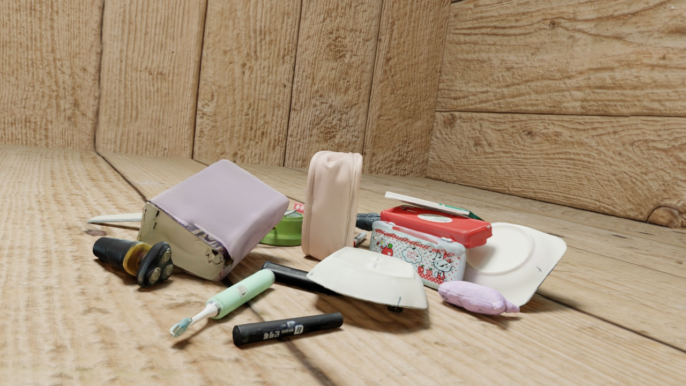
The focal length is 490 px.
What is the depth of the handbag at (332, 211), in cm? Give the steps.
Edges: (334, 151), (322, 259)
Actual span across the line of sight: about 20.5 cm
Span in pixels = sqrt((334 - 322)^2 + (259 - 151)^2) = 109 px
Depth = focal length * actual span / span in pixels = 490 * 20.5 / 109 = 92.2 cm
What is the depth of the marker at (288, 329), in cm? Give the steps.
Edges: (232, 336), (342, 317)
Actual span across the line of sight: about 12.0 cm
Span in pixels = sqrt((342 - 232)^2 + (336 - 317)^2) = 112 px
Depth = focal length * actual span / span in pixels = 490 * 12.0 / 112 = 52.5 cm
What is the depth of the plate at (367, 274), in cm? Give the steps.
Edges: (308, 272), (427, 300)
Actual span across the line of sight: about 17.4 cm
Span in pixels = sqrt((427 - 308)^2 + (300 - 272)^2) = 122 px
Depth = focal length * actual span / span in pixels = 490 * 17.4 / 122 = 69.9 cm
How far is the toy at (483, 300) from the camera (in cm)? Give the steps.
Edges: (438, 288), (519, 309)
Actual span across the line of sight: about 11.8 cm
Span in pixels = sqrt((519 - 438)^2 + (309 - 288)^2) = 84 px
Depth = focal length * actual span / span in pixels = 490 * 11.8 / 84 = 68.8 cm
